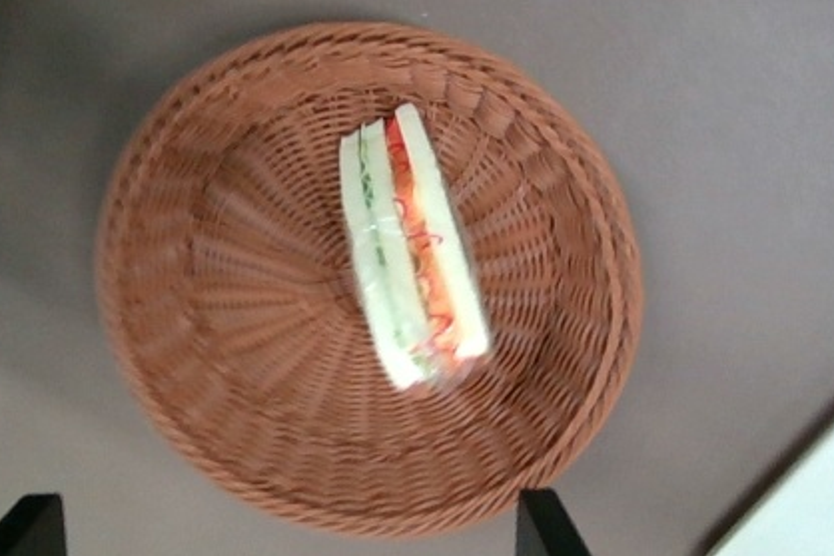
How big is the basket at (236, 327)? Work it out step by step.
Real size ≈ 29.1 cm
Opposite edges: (98, 279), (639, 279)
Size in pixels = 639 - 98 = 541 px
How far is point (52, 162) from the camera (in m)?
0.470
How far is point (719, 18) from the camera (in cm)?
40.5
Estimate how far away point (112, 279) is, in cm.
42.8
